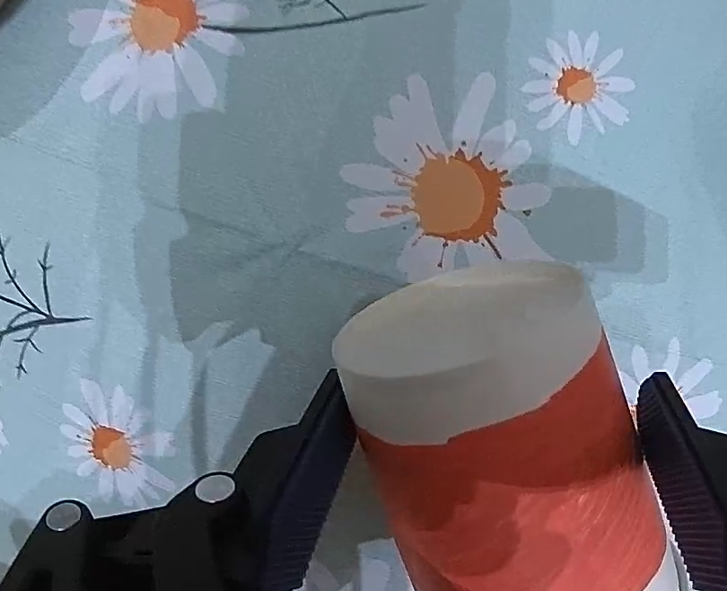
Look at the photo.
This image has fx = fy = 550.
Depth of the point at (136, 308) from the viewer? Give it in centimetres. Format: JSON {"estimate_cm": 15.4}
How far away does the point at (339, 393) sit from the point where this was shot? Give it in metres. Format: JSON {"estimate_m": 0.110}
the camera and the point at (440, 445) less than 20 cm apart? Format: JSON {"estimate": true}
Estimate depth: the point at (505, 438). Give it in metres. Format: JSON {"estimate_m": 0.086}
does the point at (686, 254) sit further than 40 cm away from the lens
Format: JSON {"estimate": false}
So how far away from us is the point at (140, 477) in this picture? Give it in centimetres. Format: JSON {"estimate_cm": 16.1}
